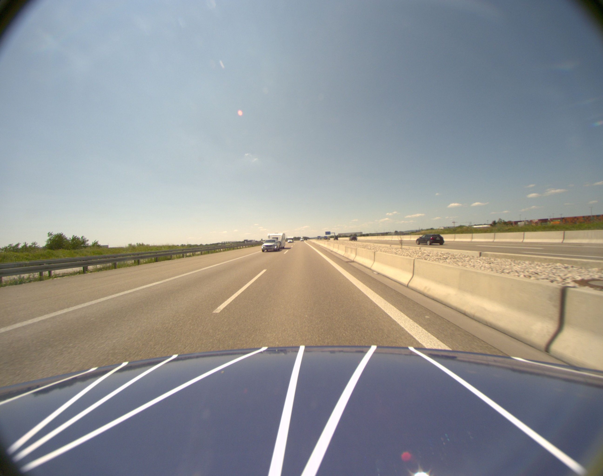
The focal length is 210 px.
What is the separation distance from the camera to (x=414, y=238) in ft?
151

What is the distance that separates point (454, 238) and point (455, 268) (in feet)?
70.1

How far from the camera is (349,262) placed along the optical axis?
42.8 feet

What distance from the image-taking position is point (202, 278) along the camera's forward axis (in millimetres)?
9494

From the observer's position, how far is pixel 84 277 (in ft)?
37.6

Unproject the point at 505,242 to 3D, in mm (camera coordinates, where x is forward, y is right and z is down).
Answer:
(24646, 23565, 185)

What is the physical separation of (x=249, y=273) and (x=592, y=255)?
18216 millimetres

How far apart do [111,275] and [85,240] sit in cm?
9722

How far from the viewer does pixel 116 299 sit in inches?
254

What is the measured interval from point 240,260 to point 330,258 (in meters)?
7.13

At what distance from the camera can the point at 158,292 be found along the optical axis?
7132 millimetres

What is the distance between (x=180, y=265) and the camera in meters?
15.2

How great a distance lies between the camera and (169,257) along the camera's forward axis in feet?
66.4

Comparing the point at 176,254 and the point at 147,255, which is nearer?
the point at 147,255

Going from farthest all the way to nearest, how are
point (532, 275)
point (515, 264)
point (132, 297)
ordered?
point (132, 297), point (515, 264), point (532, 275)

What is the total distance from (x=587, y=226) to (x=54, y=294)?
38.7m

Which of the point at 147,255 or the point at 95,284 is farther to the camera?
the point at 147,255

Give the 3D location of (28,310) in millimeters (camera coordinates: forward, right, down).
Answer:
(5712, -7400, 1881)

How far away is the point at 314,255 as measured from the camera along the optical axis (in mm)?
19058

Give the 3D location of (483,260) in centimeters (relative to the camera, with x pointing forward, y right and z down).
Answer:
(644, 550, 62)

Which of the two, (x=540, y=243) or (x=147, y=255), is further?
(x=540, y=243)

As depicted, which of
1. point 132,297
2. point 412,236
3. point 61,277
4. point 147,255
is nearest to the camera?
point 132,297

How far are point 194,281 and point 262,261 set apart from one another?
7.37 meters
